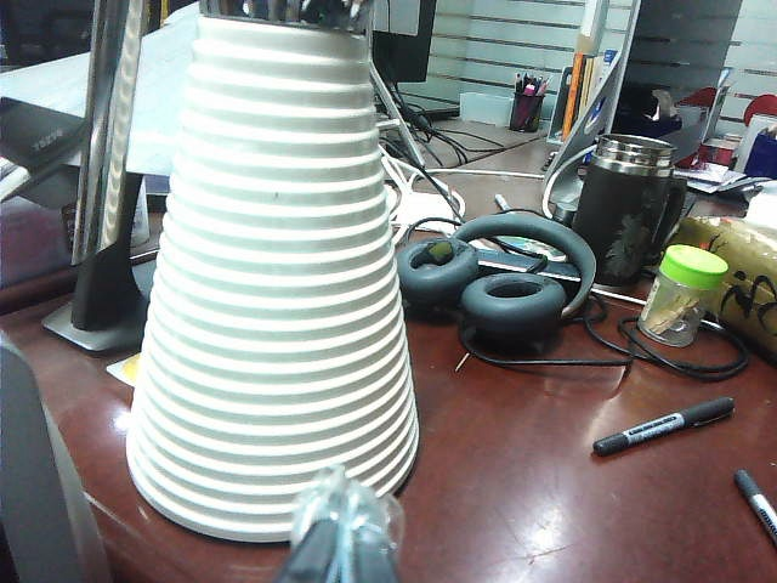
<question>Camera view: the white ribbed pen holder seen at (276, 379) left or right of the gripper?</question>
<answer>left</answer>
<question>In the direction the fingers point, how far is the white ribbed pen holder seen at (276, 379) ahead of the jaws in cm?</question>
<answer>about 13.0 centimeters</answer>
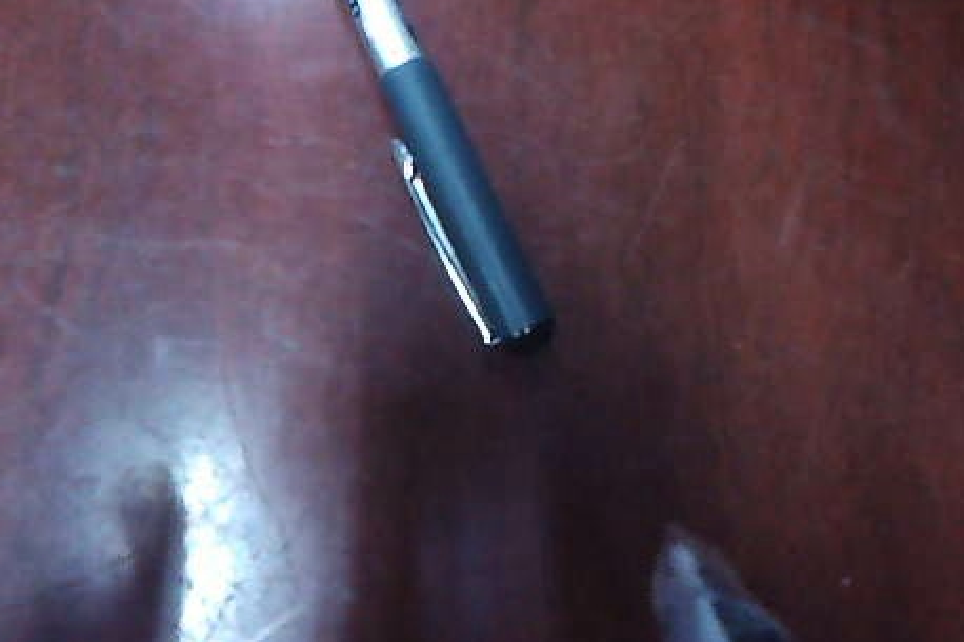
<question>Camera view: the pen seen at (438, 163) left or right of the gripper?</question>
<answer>right</answer>
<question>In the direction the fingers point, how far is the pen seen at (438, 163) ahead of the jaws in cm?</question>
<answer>about 9.5 centimeters</answer>
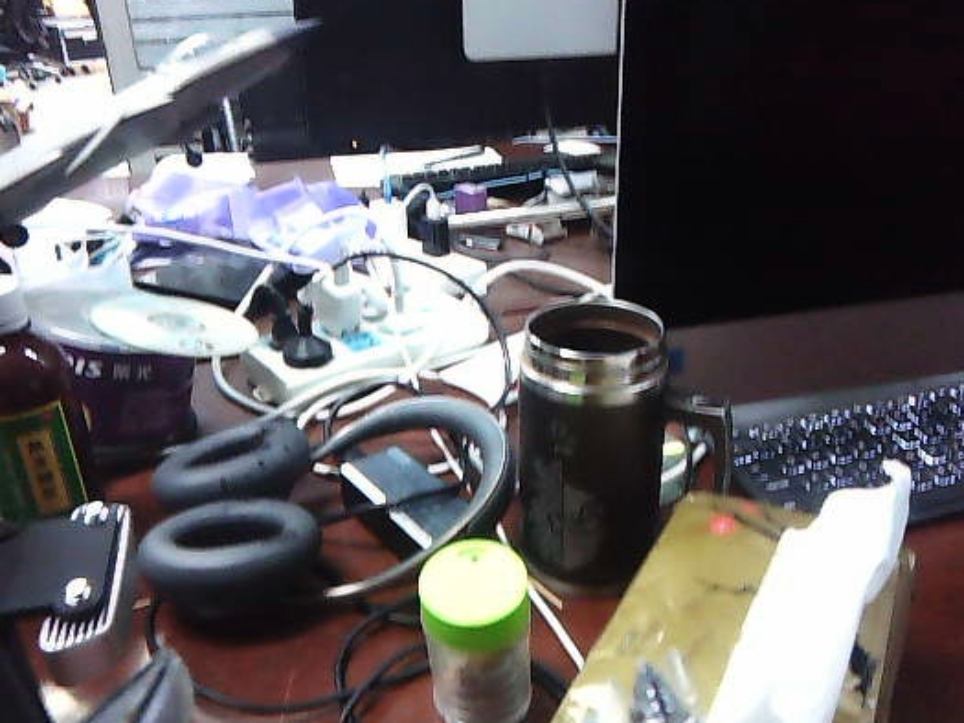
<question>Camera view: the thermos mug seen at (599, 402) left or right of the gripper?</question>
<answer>right</answer>
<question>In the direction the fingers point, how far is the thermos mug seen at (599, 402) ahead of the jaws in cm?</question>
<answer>about 29.0 centimeters</answer>
